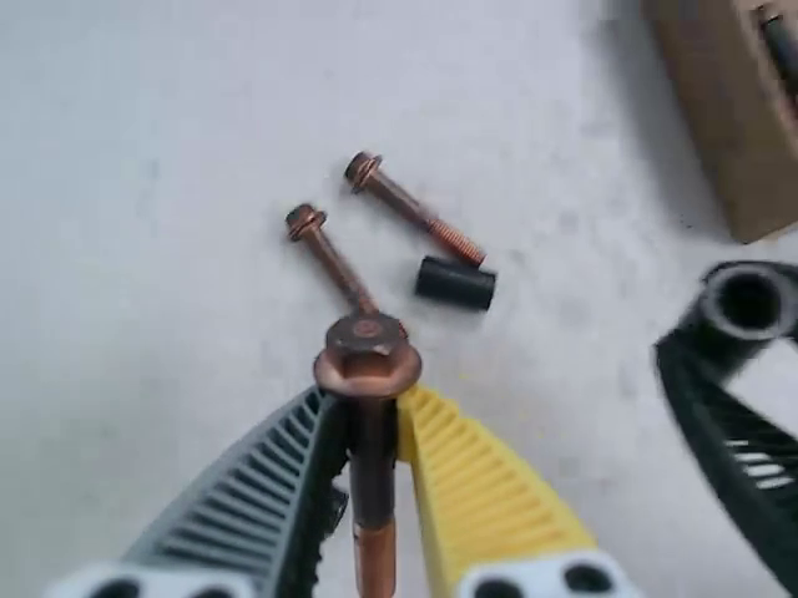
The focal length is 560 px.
The width across the loose sleeve near (x=455, y=282) works out to 0.02m.
The camera sees the loose sleeve near (x=455, y=282) at a depth of 0.24m.
At full length, the loose sleeve near (x=455, y=282) measures close to 0.03m.
The photo places the loose bolt near (x=327, y=249) at a depth of 0.25m.
